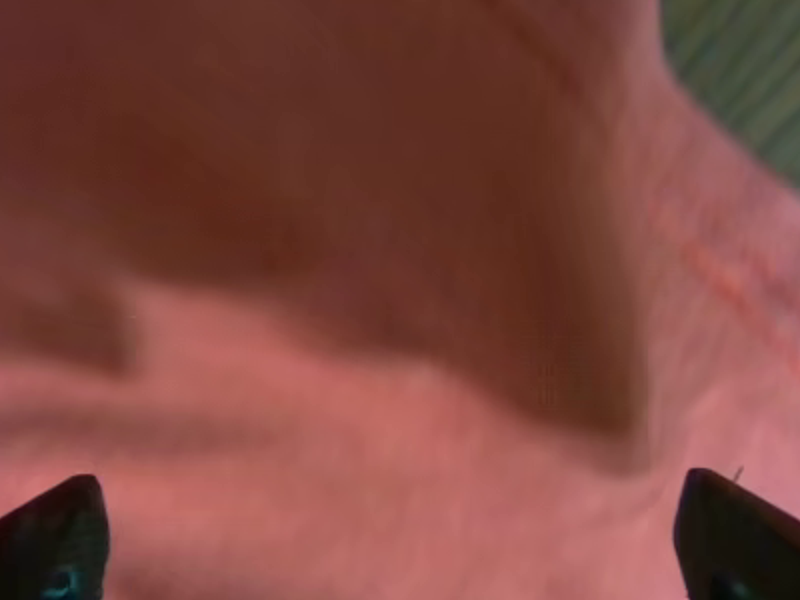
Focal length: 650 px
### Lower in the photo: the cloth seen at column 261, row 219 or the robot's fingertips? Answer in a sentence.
In the photo, the robot's fingertips appear lower than the cloth seen at column 261, row 219.

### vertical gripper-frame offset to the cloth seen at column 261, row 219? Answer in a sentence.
According to the wrist camera, the cloth sits relative to the claw's center line at 3.7 cm up.

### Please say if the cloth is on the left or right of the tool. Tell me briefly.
The cloth lies to the gripper's left.

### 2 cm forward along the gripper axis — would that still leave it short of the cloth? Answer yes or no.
Yes.

